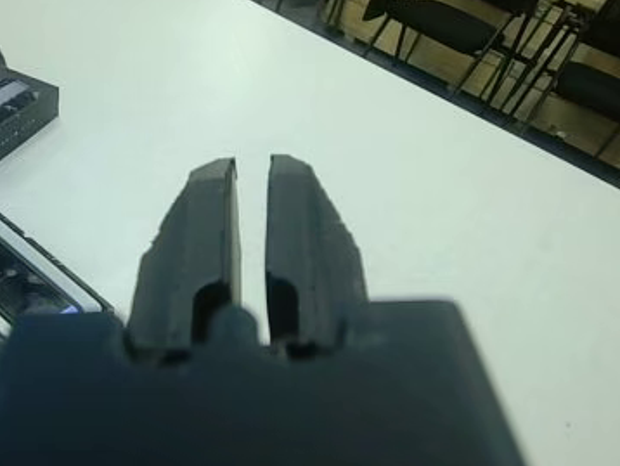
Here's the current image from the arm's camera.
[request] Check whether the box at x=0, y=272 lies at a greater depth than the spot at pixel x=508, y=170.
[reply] no
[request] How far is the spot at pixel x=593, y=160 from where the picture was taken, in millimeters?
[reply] 2545
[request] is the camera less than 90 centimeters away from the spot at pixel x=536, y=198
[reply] yes
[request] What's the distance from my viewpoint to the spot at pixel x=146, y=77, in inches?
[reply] 18.4
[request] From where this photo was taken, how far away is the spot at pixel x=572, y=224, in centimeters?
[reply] 51.8
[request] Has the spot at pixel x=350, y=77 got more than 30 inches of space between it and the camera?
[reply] no
